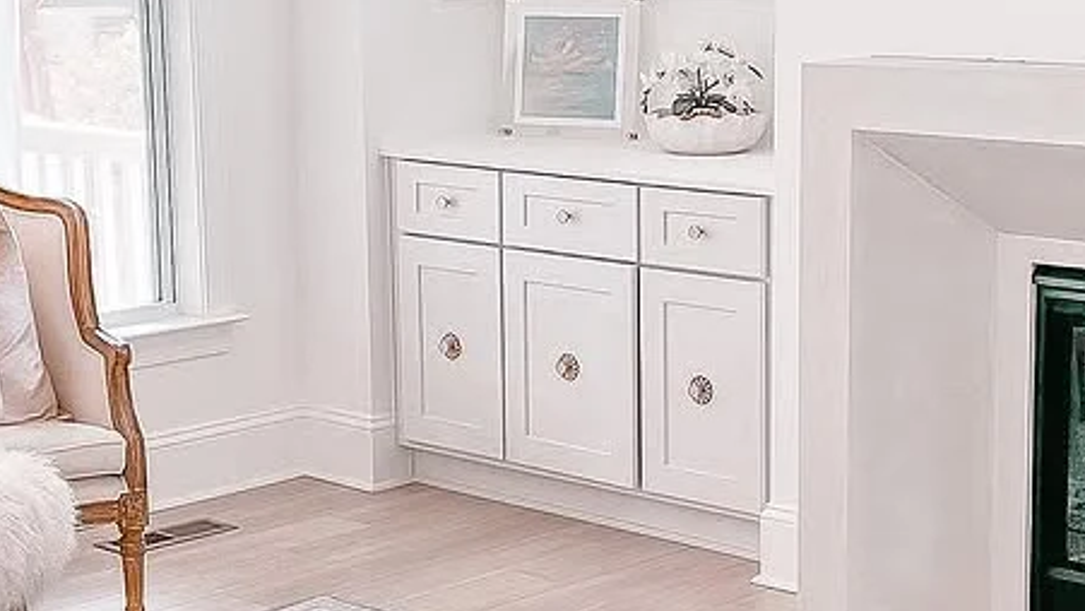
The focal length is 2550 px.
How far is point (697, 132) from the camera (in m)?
5.914
